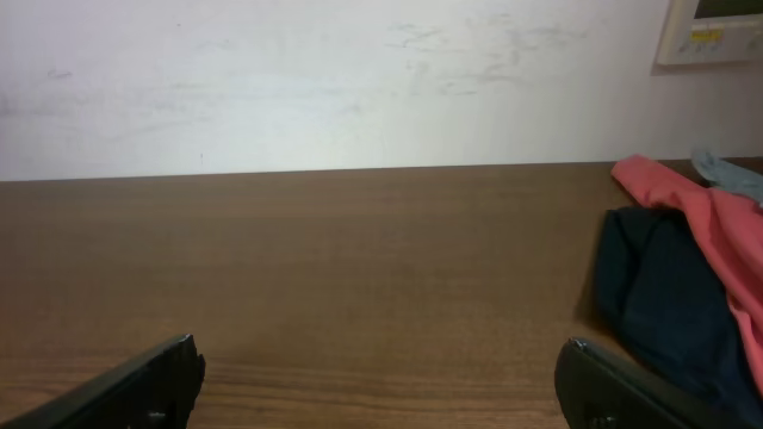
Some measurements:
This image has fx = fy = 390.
1. i need the depth for the pink fabric located at <724, 218>
approximately 351 millimetres
2. Is the pink fabric located at <724, 218> to the gripper's left or to its right?
right
